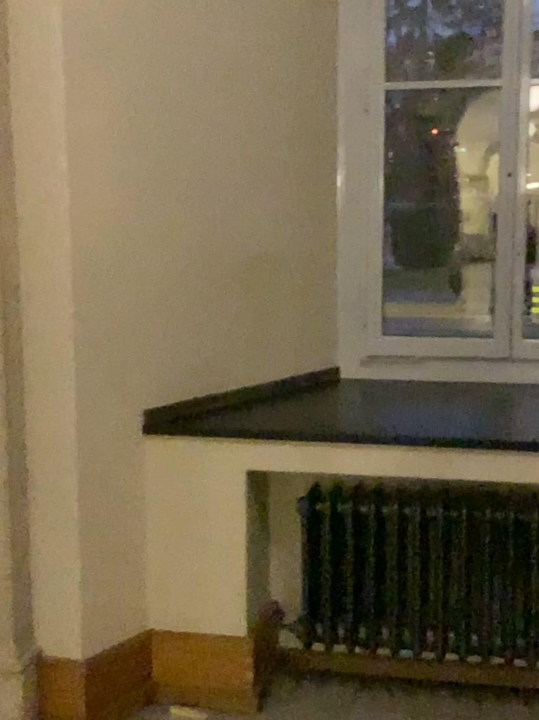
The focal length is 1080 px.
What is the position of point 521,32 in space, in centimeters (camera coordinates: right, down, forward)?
(93, -121, 396)

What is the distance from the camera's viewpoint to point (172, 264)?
3472 mm

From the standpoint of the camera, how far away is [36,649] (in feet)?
10.5

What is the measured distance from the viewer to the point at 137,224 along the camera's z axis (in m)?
3.34

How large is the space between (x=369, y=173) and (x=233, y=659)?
1.86 metres

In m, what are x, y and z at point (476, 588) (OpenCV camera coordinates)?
(0.67, 0.74, 3.47)

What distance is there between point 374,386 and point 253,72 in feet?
4.14

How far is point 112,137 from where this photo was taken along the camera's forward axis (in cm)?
319

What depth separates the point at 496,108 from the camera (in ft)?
13.2

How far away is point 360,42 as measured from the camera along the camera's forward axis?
4028 millimetres

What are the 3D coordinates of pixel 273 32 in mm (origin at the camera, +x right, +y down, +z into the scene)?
(16, -1159, 3808)

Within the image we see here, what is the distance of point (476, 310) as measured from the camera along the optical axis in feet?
13.6

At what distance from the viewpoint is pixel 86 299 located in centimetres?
315

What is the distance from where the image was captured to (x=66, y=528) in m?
3.18
